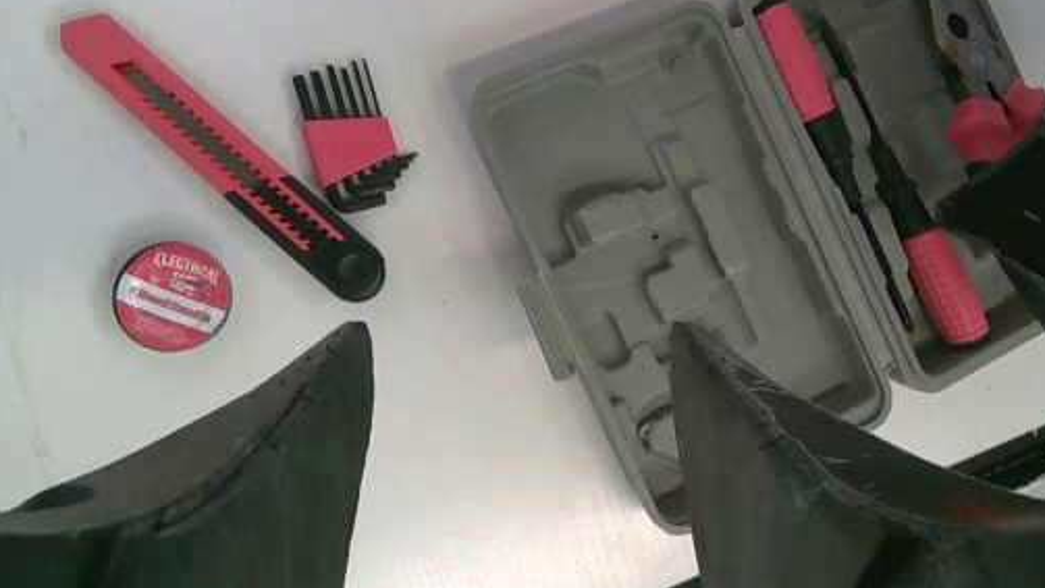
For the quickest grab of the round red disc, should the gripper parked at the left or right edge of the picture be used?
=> left
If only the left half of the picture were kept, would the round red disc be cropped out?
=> no
